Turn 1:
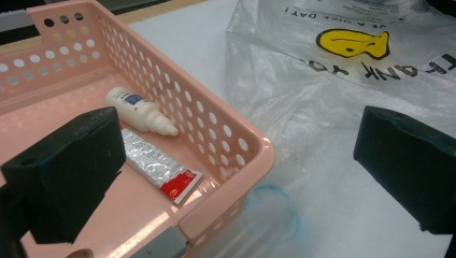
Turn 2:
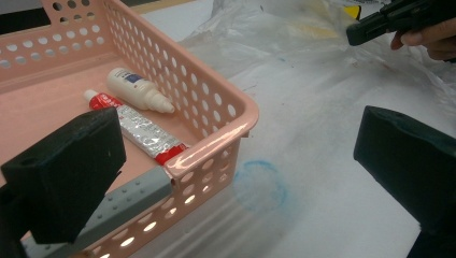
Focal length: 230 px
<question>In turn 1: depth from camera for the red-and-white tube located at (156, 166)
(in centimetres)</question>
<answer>19.9 cm</answer>
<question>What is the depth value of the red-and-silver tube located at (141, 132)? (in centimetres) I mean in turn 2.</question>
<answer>21.3 cm</answer>
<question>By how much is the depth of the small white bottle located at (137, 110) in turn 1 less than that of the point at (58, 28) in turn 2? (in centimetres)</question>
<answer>5.4 cm</answer>
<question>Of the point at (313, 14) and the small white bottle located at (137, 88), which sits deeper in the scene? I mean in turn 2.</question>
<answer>the point at (313, 14)</answer>
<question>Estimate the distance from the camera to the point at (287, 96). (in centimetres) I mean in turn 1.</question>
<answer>28.5 cm</answer>
